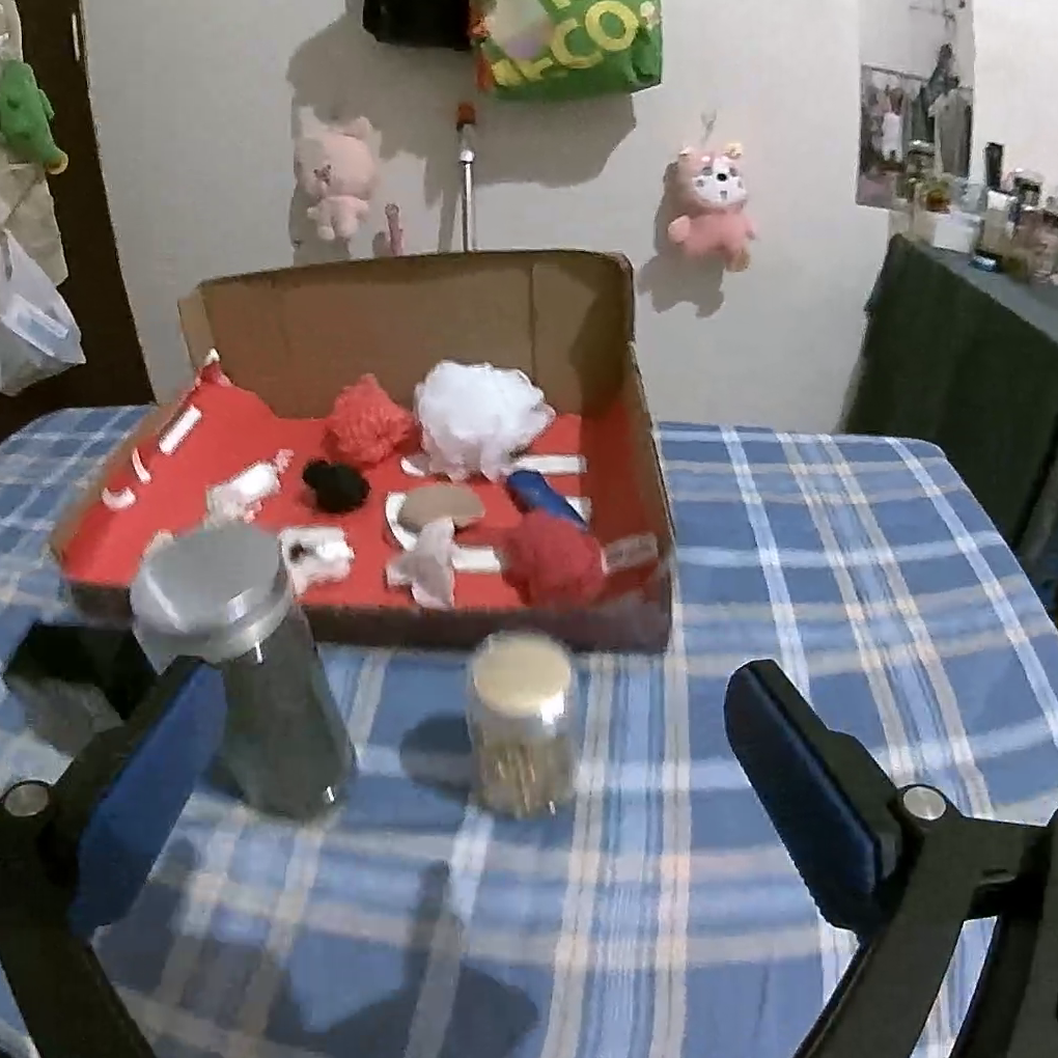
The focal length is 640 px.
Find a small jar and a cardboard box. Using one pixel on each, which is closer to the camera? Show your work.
Small jar: pixel (519, 687), depth: about 21.5 cm
Cardboard box: pixel (295, 336), depth: about 52.2 cm
Compare the depths: 21.5 < 52.2
Closer to the camera: small jar
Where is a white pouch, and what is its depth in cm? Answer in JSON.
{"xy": [35, 340], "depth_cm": 102.5}
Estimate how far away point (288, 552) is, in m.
0.386
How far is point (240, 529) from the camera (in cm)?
22.1
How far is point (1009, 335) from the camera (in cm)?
69.3
